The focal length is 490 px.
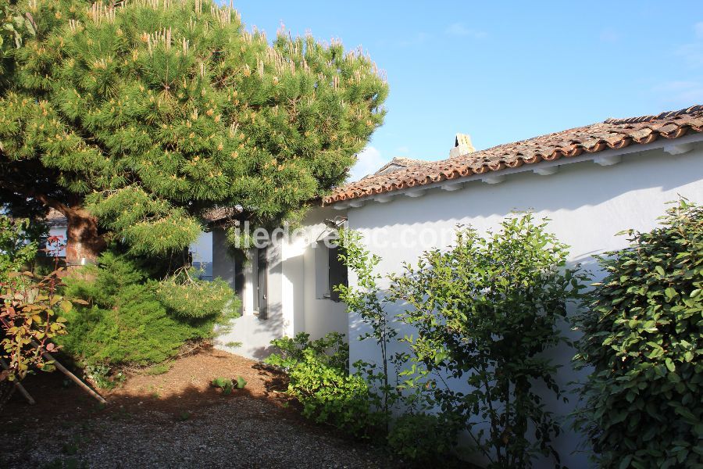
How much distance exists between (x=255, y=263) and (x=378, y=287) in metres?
4.82

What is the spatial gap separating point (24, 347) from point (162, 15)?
230 inches

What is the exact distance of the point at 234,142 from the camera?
22.6ft

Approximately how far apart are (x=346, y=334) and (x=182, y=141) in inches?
189

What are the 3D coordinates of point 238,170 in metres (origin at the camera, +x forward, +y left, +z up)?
(7.01, 1.63, 0.93)

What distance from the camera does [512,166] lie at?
17.2 feet

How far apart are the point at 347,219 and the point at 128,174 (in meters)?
3.52

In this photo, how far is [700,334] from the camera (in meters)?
3.06

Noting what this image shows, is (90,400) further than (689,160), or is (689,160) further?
(90,400)

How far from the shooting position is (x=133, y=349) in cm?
862

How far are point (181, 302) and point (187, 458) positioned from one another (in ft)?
9.35

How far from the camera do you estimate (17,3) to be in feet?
20.3

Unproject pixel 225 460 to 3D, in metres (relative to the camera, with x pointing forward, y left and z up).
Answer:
(5.93, 1.54, -2.75)

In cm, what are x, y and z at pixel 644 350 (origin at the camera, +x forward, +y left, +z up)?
(329, -198, -78)

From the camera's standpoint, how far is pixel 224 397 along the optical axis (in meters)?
8.55

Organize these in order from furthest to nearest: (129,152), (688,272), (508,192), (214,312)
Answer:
(214,312) > (129,152) > (508,192) > (688,272)

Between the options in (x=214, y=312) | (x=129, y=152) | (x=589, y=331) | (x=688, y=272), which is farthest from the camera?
(x=214, y=312)

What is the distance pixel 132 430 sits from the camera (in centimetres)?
662

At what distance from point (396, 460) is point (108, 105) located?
231 inches

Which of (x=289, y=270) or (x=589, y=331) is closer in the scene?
(x=589, y=331)

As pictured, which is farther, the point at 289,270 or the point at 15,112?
the point at 289,270

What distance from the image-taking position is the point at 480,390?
5.52 m

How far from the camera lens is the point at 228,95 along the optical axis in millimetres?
7090
